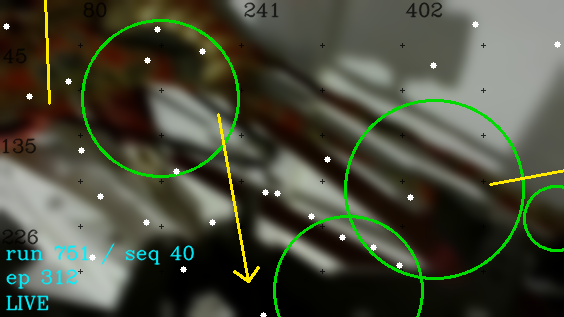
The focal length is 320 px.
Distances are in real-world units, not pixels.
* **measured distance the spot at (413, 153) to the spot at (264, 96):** 161 millimetres
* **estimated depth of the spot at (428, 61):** 248 millimetres
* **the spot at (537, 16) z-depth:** 201 millimetres
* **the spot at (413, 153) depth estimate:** 274 millimetres
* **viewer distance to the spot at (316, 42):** 293 millimetres
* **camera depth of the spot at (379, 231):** 320 millimetres
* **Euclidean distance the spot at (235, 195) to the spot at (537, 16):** 315 millimetres
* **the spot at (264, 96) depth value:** 344 millimetres
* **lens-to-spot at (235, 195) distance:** 387 millimetres
